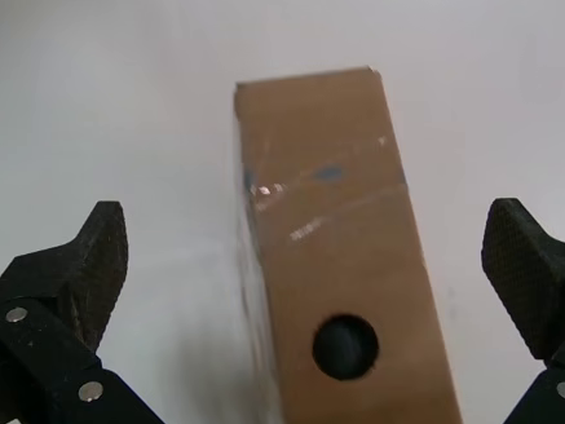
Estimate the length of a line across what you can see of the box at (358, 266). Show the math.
Actual size ≈ 4.9 cm
Endpoints: (264, 285), (422, 254)
Size in the image = √((422 − 264)² + (285 − 254)²) = 161 px
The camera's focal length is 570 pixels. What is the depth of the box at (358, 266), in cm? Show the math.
Depth = focal length × actual size ÷ size in the image = 570 × 4.9 ÷ 161 = 17.3 cm
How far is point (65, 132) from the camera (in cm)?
44.8
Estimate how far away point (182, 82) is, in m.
0.466
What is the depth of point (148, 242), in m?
0.421
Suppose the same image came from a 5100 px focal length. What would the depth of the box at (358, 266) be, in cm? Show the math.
Depth = focal length × actual size ÷ size in the image = 5100 × 4.9 ÷ 161 = 155.2 cm
